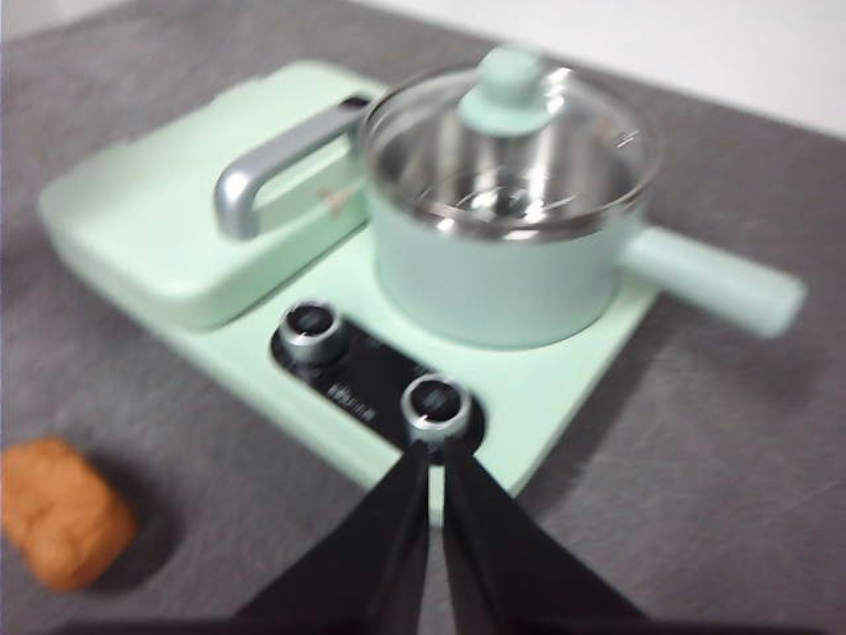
For the fingers to line up with the mint-green griddle located at (127, 217), the hand should shift 7.3 inches to the left.
For the fingers to line up with the orange-brown potato, the hand should shift 6.6 inches to the left.
For the fingers to line up with the chrome handle, the hand should shift 4.0 inches to the left.
